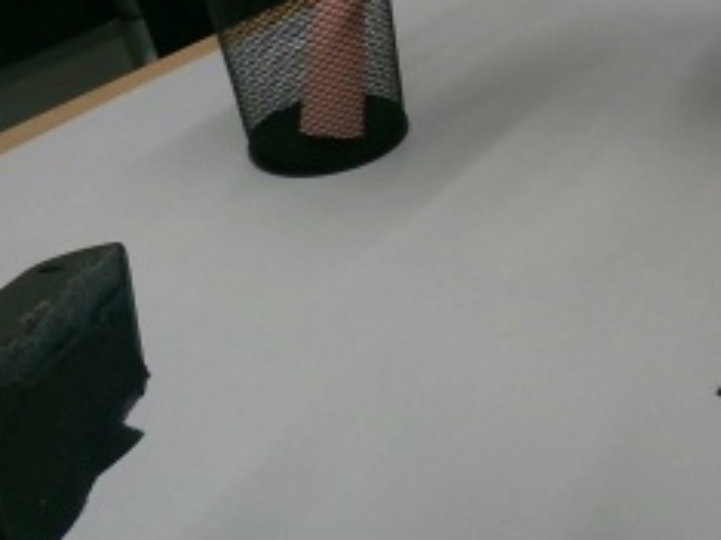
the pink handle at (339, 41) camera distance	29.1 cm
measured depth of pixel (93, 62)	177.8 cm
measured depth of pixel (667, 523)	14.8 cm
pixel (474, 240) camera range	25.6 cm
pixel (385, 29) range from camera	30.8 cm
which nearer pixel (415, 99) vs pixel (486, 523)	pixel (486, 523)
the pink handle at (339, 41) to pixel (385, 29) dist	2.9 cm
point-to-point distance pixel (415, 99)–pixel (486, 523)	26.6 cm
